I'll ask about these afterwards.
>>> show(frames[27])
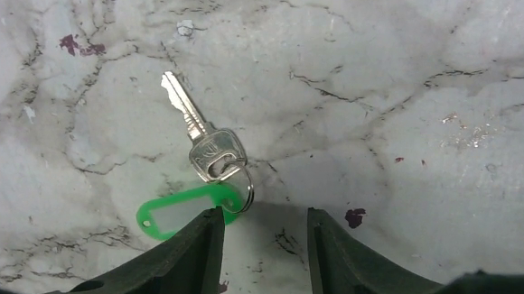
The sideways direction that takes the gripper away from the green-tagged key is right.
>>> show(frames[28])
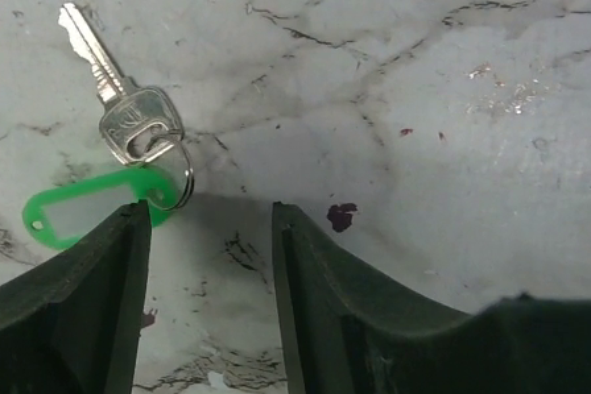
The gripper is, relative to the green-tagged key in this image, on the right.
